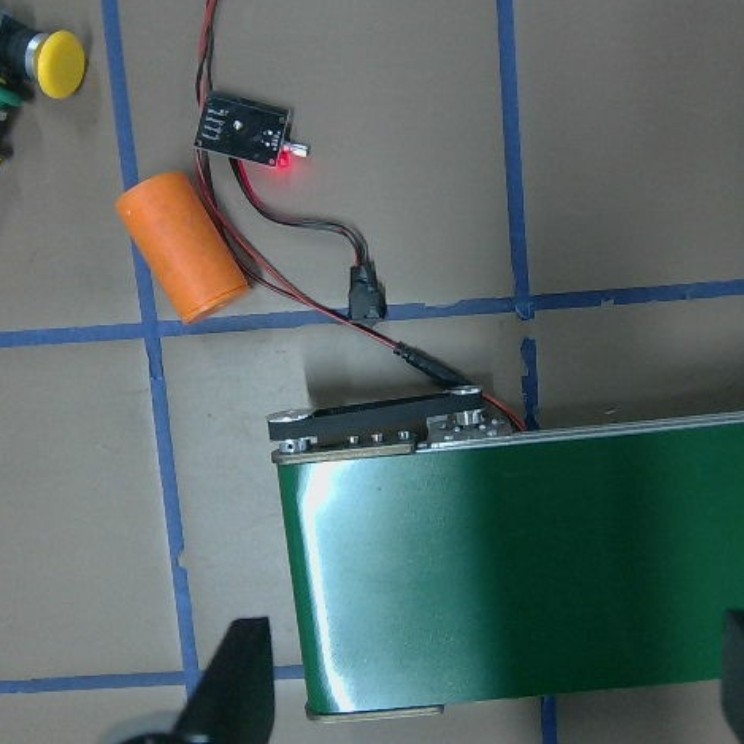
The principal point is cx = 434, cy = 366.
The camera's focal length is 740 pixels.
Operator: What translation, in m, carries the fingertip point onto the yellow-capped button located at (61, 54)? Express it along the camera axes: x right, y down, z forward.
Robot: (-0.230, -0.240, 0.268)
Operator: Starting at the gripper's fingertips, how far do you go along each camera axis (x right, y down, z forward) to get to the orange cylinder? Answer in m as x, y, z.
Robot: (-0.164, -0.137, 0.264)
